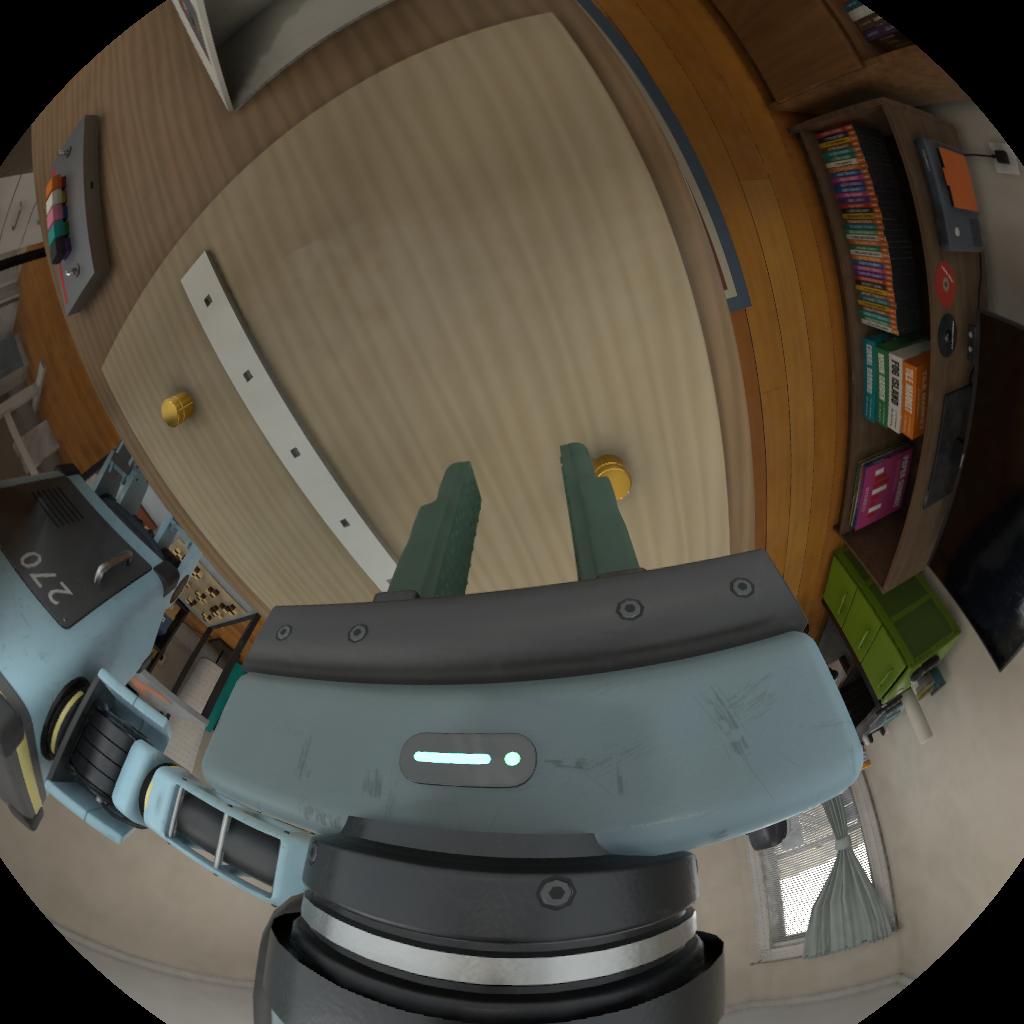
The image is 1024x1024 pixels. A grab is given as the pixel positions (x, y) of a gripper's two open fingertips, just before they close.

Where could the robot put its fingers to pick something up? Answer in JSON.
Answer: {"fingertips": [[172, 380], [192, 431]]}

